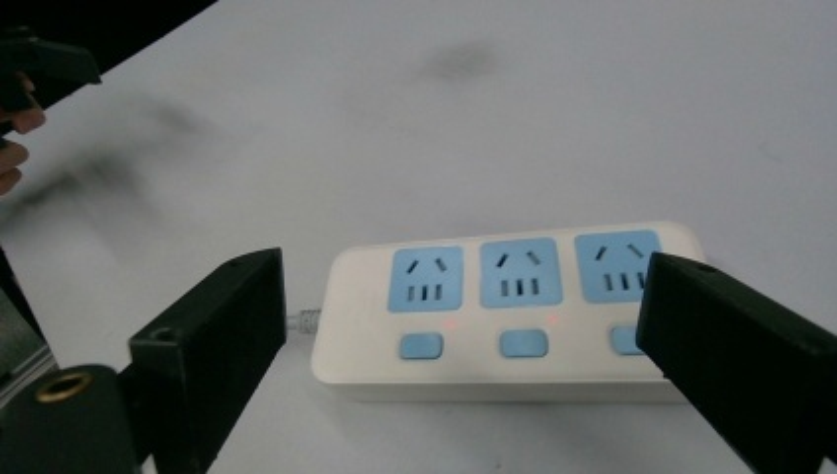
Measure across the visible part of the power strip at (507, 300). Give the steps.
Actual span ≈ 7.1 cm
Edges: (507, 236), (507, 399)
Span in pixels = 399 - 236 = 163 px
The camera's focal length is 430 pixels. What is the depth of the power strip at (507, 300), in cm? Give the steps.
Distance = focal length × actual span / span in pixels = 430 × 7.1 / 163 = 18.7 cm
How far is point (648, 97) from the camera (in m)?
0.26
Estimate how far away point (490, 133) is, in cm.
28.3
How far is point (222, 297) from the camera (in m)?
0.07
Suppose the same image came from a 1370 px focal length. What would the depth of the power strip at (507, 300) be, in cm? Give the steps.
Distance = focal length × actual span / span in pixels = 1370 × 7.1 / 163 = 59.7 cm
